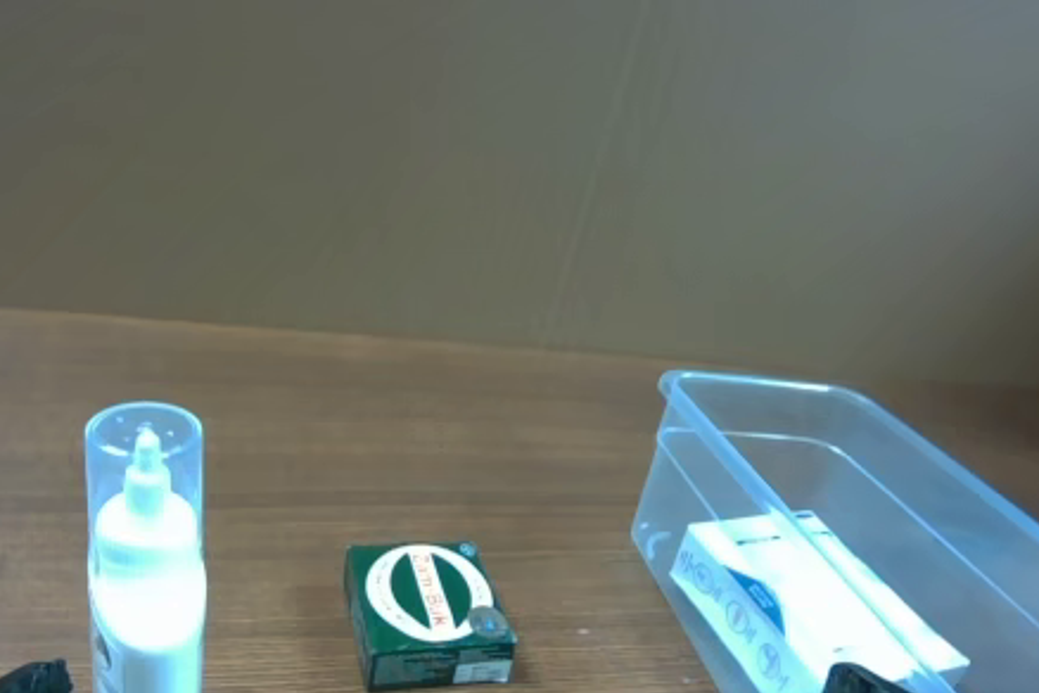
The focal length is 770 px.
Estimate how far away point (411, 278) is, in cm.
60.2
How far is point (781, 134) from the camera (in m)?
0.591
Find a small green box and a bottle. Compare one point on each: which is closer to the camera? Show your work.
Small green box: at (435, 637), depth ≈ 31.4 cm
Bottle: at (141, 435), depth ≈ 20.2 cm
Comparison: 20.2 < 31.4
Closer to the camera: bottle
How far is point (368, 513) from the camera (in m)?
0.417
